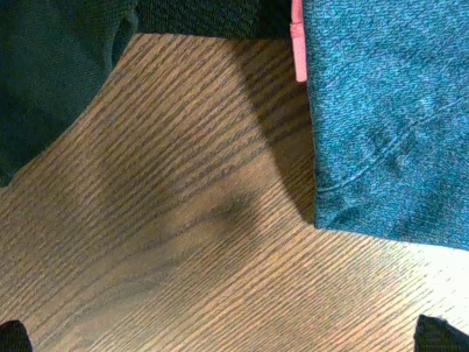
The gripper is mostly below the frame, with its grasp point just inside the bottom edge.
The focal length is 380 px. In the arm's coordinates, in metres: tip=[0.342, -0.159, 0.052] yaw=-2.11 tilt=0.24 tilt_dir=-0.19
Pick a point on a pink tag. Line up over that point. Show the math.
Pink tag: pixel (299, 16)
Where the gripper would land: (223, 258)
Gap right in the picture ≈ 0.023 m
Gap up in the picture ≈ 0.085 m
Picture right, in the arm's axes = (cos(yaw), sin(yaw)) = (cos(-2.11), sin(-2.11)) = (-0.513, -0.858)
Picture up, in the arm's axes = (-sin(yaw), cos(yaw)) = (0.858, -0.513)
Move = gap right · picture right + gap up · picture up = 0.023 · (-0.513, -0.858) + 0.085 · (0.858, -0.513) = (0.061, -0.063) m
Target = tip + move = (0.342, -0.159) + (0.061, -0.063) = (0.403, -0.222) m
Length of the move = √(0.061² + (-0.063)²) = 0.088 m
Already lined up (within 0.02 m)? 0.088 ≥ 0.02, so no
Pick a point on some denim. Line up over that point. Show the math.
Denim: pixel (447, 75)
Where the gripper would land: (223, 258)
Gap right in the picture ≈ 0.071 m
Gap up in the picture ≈ 0.070 m
Picture right, in the arm's axes = (cos(yaw), sin(yaw)) = (cos(-2.11), sin(-2.11)) = (-0.513, -0.858)
Picture up, in the arm's axes = (-sin(yaw), cos(yaw)) = (0.858, -0.513)
Move = gap right · picture right + gap up · picture up = 0.071 · (-0.513, -0.858) + 0.070 · (0.858, -0.513) = (0.024, -0.097) m
Target = tip + move = (0.342, -0.159) + (0.024, -0.097) = (0.366, -0.256) m
Length of the move = √(0.024² + (-0.097)²) = 0.100 m
Already lined up (within 0.02 m)? 0.100 ≥ 0.02, so no
